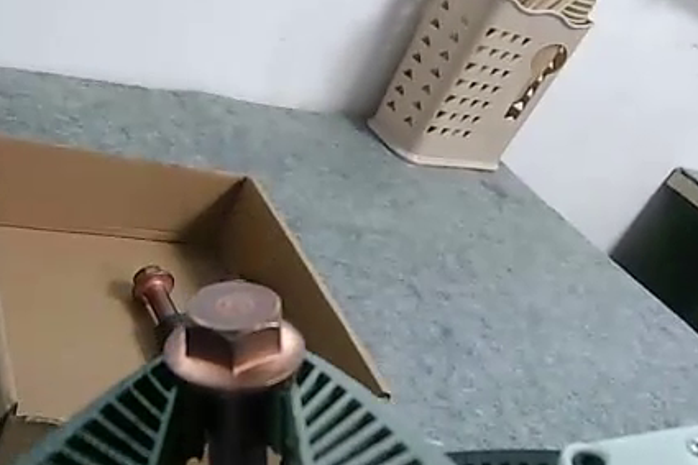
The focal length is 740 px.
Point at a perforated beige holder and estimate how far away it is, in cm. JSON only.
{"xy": [483, 58], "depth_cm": 65.1}
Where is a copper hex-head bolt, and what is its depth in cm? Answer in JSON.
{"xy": [235, 349], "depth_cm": 11.1}
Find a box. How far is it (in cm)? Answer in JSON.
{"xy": [48, 229], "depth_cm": 37.0}
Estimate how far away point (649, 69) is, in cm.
86.2
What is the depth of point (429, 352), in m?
0.431
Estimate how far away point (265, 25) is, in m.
0.594
